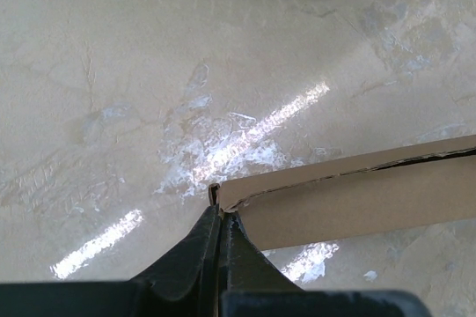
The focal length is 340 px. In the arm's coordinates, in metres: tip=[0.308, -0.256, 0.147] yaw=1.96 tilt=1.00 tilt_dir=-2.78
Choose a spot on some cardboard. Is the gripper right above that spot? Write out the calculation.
Cardboard: pixel (460, 178)
Going straight down, the gripper lands at: (222, 214)
Offset right in the image: about 0.110 m
Offset up in the image: about 0.016 m
Image right, in the arm's axes = (cos(yaw), sin(yaw)) = (cos(1.96), sin(1.96)) = (-0.379, 0.925)
Image up, in the arm's axes = (-sin(yaw), cos(yaw)) = (-0.925, -0.379)
Move = offset right * image right + offset up * image up = 0.110 * (-0.379, 0.925) + 0.016 * (-0.925, -0.379) = (-0.056, 0.096) m
Goal = tip + move = (0.308, -0.256) + (-0.056, 0.096) = (0.252, -0.160) m
Length of the move = sqrt((-0.056)^2 + 0.096^2) = 0.111 m
Lined up (within 0.02 m)? 0.111 >= 0.02, so no
